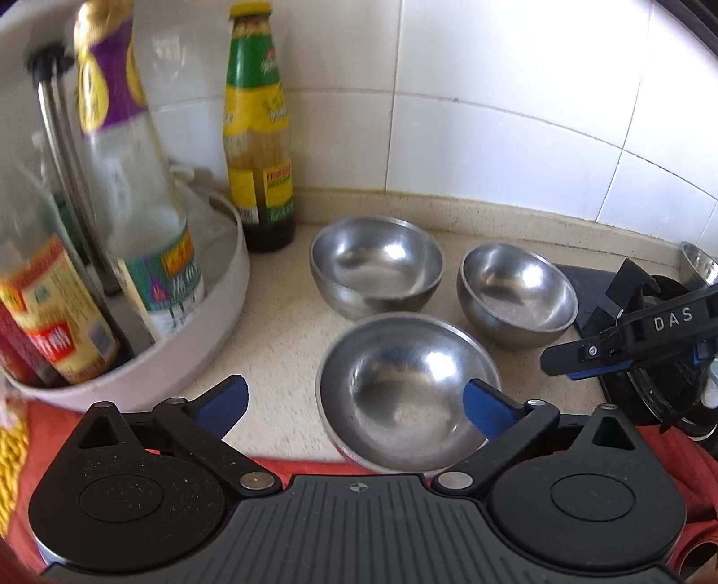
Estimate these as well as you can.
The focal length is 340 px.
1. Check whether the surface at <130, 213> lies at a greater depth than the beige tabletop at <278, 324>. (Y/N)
N.
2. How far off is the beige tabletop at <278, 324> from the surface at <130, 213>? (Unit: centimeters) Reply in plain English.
The distance from the surface at <130, 213> to the beige tabletop at <278, 324> is 17 centimeters.
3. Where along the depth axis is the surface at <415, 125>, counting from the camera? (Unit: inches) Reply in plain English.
The distance from the camera to the surface at <415, 125> is 13 inches.
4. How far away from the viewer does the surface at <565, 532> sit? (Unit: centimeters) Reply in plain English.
From the viewpoint of this photo, the surface at <565, 532> is 4 centimeters away.
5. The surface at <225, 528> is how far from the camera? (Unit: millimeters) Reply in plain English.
The surface at <225, 528> has a depth from the camera of 46 millimeters.
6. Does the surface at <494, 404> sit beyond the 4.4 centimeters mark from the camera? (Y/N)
Y.
